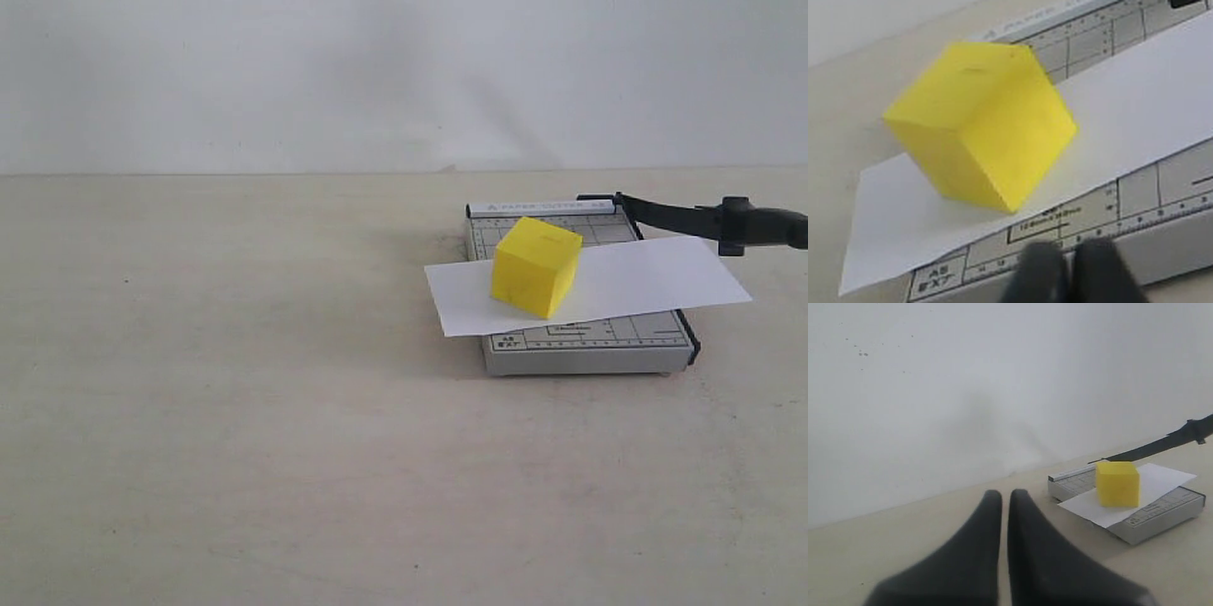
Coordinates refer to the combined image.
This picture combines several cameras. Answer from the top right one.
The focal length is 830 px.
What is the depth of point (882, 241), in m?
0.445
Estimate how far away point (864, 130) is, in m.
0.647
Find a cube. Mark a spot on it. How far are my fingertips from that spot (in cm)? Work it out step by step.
Where the fingertips would meet: pixel (1069, 296), depth ≈ 12.0 cm
Cube: pixel (984, 125), depth ≈ 39.3 cm
Ahead = object depth − fingertip depth = 39.3 − 12.0 = 27.3 cm
Right of the fingertips ≈ -4.2 cm
Down from the fingertips ≈ -0.8 cm
Straight-line distance = √(ahead² + right² + down²) = √(27.3² + (-4.2)² + (-0.8)²) = 27.6 cm
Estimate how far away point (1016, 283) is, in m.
0.101
